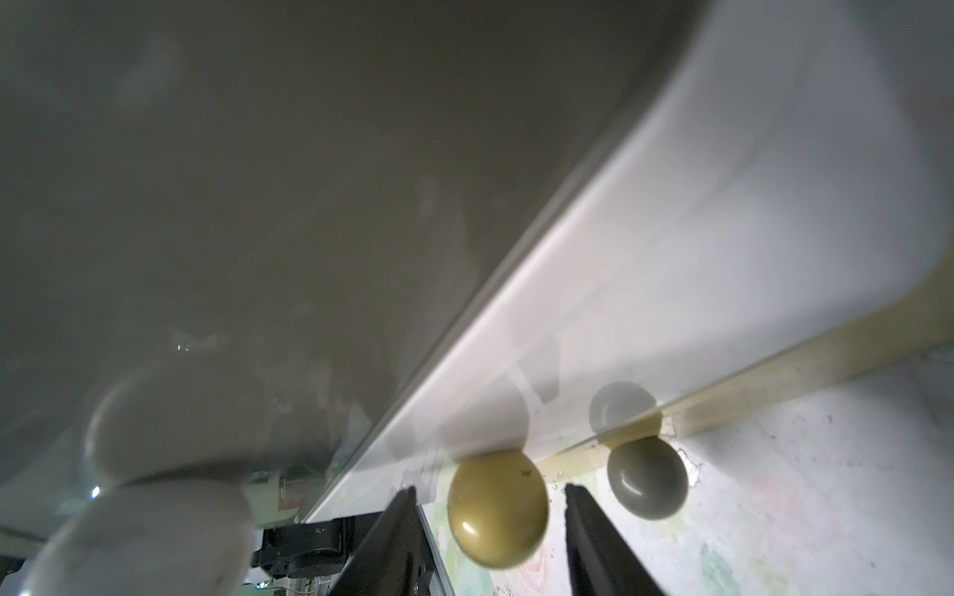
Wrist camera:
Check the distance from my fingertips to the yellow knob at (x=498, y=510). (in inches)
The gap is 0.5 in.
